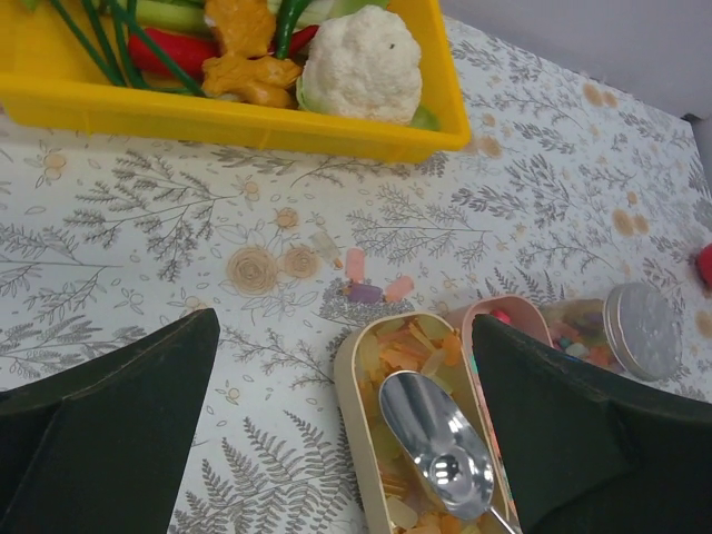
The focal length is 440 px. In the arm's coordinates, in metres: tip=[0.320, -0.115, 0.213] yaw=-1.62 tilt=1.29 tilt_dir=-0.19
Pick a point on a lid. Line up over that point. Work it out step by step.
Lid: at (639, 319)
Going straight down, the gripper lands at: (228, 384)
Gap right in the picture ≈ 0.313 m
Gap up in the picture ≈ 0.059 m
Picture right, in the arm's axes = (cos(yaw), sin(yaw)) = (cos(-1.62), sin(-1.62)) = (-0.049, -0.999)
Picture up, in the arm's axes = (-sin(yaw), cos(yaw)) = (0.999, -0.049)
Move = gap right * picture right + gap up * picture up = 0.313 * (-0.049, -0.999) + 0.059 * (0.999, -0.049) = (0.044, -0.316) m
Target = tip + move = (0.320, -0.115) + (0.044, -0.316) = (0.364, -0.431) m
Length of the move = sqrt(0.044^2 + (-0.316)^2) = 0.319 m
Already lined up (within 0.02 m)? 0.319 >= 0.02, so no
